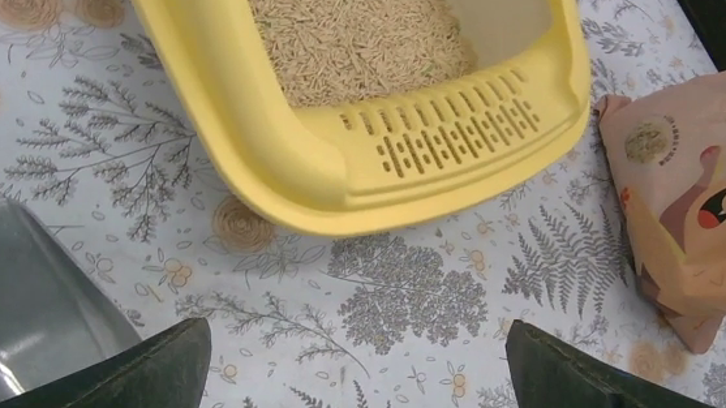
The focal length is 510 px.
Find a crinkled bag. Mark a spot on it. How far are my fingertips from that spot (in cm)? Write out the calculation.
Where the fingertips would meet: pixel (359, 333), depth: about 14.9 cm
Crinkled bag: pixel (700, 150), depth: about 39.2 cm
Ahead = object depth - fingertip depth = 39.2 - 14.9 = 24.3 cm
Right of the fingertips: about 26.3 cm
Down from the fingertips: about -11.2 cm
Straight-line distance = sqrt(ahead^2 + right^2 + down^2) = sqrt(24.3^2 + 26.3^2 + (-11.2)^2) = 37.5 cm
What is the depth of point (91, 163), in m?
0.298
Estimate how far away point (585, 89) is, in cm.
33.2
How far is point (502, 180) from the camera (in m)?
0.311
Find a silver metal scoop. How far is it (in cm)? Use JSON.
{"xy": [37, 322], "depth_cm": 26.9}
